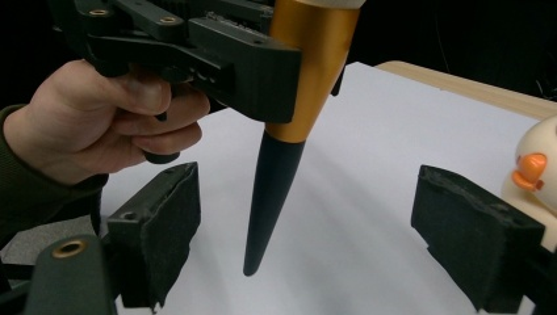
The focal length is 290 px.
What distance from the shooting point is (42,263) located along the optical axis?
0.180 feet

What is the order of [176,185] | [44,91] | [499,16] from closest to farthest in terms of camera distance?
[176,185] → [44,91] → [499,16]

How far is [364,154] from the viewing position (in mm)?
341

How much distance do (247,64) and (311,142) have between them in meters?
0.31

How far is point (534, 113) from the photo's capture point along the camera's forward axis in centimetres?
37.7

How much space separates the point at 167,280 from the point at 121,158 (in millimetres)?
138

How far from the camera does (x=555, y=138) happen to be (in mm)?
161

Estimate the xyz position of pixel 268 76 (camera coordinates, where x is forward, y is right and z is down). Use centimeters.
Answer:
(7.6, -0.3, -2.1)

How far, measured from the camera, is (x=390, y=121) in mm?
388

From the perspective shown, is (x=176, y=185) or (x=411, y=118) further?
(x=411, y=118)

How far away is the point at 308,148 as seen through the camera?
0.37m

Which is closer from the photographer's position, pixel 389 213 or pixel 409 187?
pixel 389 213

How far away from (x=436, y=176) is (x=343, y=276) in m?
0.16

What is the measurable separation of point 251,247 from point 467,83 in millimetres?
497

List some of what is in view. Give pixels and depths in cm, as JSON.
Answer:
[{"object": "brush", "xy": [280, 150], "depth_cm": 10.3}]

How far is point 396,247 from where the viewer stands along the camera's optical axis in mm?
234

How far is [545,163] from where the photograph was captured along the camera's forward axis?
15.5cm

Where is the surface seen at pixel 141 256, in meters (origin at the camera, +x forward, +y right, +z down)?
(0.064, -0.031, 0.023)
